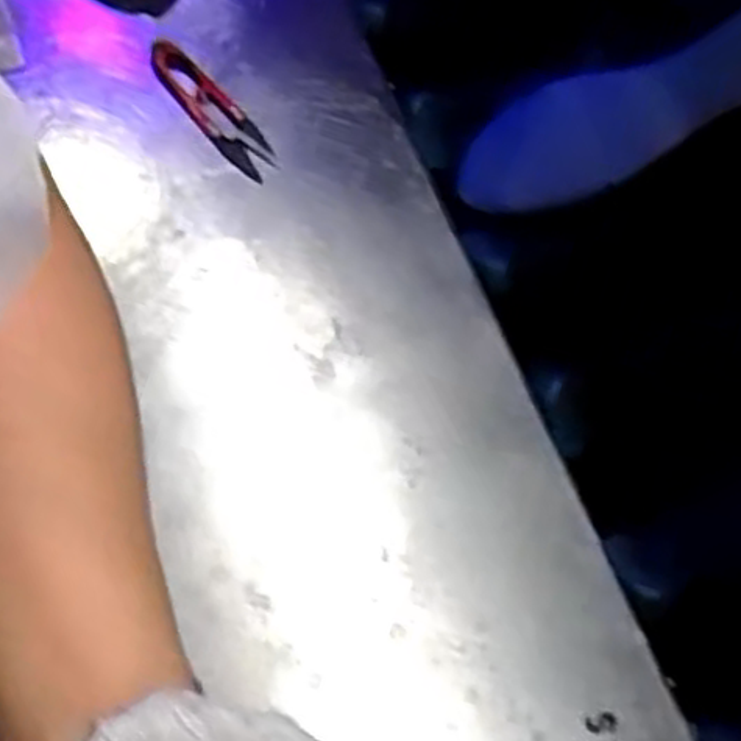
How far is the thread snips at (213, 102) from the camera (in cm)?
59.4
